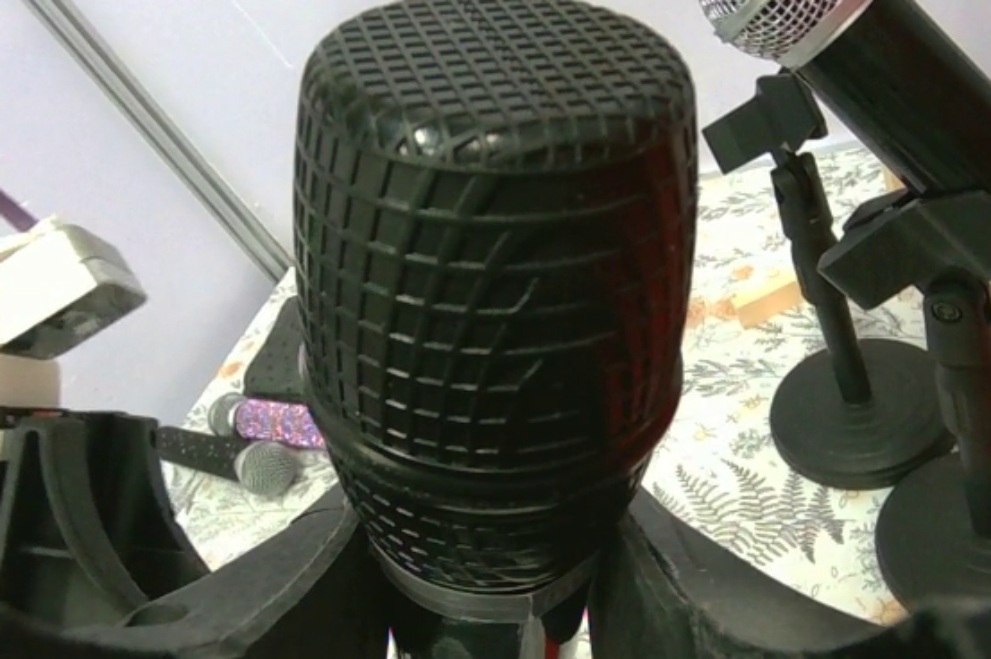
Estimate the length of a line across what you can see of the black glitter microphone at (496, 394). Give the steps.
Physical size ≈ 4.1 cm
Edge pixels: (307, 394), (678, 394)
Size in the image = 678 − 307 = 371 px
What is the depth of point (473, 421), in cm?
7.7
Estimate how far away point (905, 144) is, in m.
0.233
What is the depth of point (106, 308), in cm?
25.6
